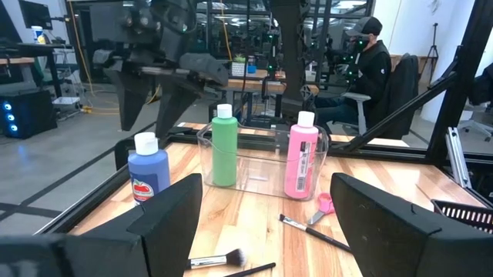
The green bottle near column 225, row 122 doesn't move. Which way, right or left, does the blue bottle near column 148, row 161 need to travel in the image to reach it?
Right.
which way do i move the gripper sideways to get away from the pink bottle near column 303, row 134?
Left.
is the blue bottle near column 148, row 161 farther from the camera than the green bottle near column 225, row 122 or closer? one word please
Closer.
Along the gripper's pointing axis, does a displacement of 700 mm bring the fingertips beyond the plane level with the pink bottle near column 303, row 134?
Yes.
